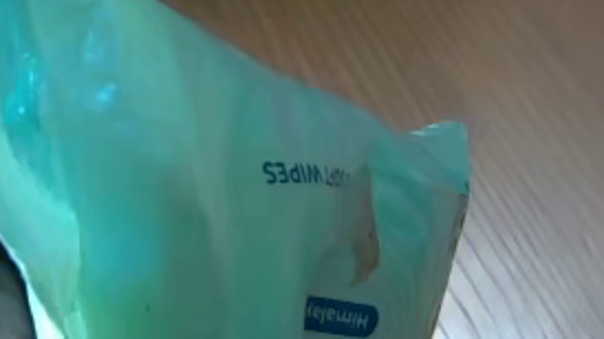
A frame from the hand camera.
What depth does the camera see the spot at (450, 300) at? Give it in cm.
27.7 centimetres
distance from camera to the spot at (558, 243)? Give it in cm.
25.6 centimetres
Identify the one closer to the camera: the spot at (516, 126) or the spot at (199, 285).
the spot at (199, 285)
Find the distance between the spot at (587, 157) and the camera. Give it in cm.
25.3 centimetres
